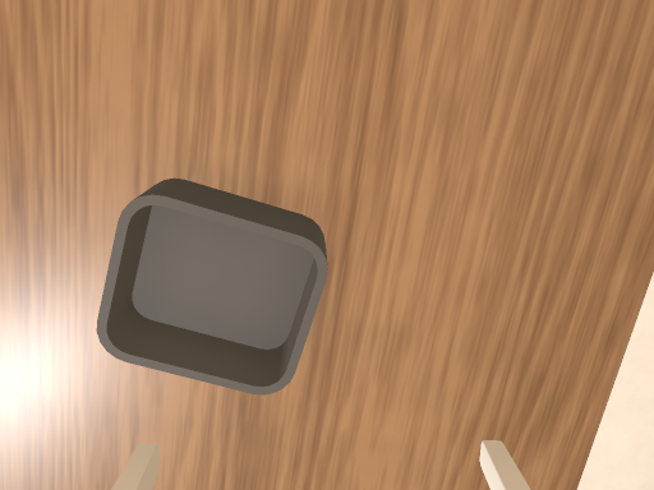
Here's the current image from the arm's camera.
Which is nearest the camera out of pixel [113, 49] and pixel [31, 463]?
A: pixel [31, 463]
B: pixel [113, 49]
B
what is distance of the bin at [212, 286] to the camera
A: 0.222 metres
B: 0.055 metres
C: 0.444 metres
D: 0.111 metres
C
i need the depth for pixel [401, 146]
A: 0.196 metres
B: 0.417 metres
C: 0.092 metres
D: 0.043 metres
B
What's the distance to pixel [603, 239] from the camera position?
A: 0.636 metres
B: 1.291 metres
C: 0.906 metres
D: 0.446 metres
D
